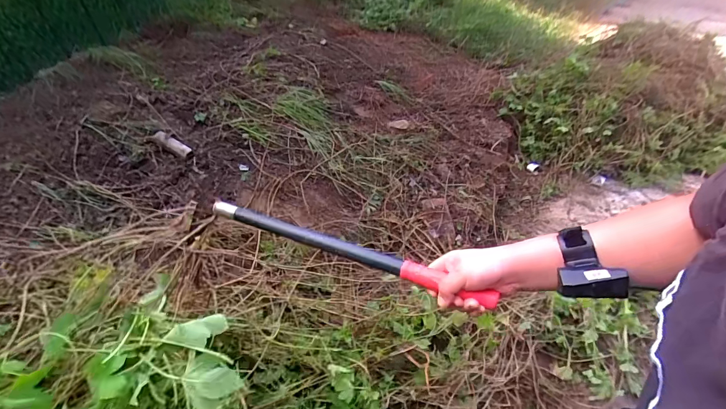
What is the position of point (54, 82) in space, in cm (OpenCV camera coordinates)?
(-134.0, -52.9, 154.3)

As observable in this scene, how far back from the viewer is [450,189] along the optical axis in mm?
1584

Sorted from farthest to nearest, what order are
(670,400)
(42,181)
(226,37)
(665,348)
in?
(226,37)
(42,181)
(665,348)
(670,400)

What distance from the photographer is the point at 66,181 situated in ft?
4.026

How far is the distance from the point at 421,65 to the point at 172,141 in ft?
4.889

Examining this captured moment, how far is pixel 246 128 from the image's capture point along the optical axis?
1.449m

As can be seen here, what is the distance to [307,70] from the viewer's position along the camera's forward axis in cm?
177.4

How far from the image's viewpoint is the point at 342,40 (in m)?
1.993

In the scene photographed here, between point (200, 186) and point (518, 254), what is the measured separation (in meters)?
1.158

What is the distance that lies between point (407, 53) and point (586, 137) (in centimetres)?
114.5

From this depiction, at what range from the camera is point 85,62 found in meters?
1.636

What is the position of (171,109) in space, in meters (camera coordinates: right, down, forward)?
(-0.809, -0.401, 1.501)

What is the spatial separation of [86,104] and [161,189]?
65.5 centimetres

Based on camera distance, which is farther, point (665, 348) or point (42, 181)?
point (42, 181)

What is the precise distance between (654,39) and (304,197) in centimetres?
222.6

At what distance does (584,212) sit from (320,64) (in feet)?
4.874

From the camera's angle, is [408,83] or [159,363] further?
[408,83]

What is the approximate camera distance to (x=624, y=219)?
43.1cm

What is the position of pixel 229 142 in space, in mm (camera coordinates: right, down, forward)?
(-534, -248, 1421)

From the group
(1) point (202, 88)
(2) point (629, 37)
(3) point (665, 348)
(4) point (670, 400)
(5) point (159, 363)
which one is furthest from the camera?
(2) point (629, 37)

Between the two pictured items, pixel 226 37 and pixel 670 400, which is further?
pixel 226 37

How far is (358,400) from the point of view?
888 millimetres

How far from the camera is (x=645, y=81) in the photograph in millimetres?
1753
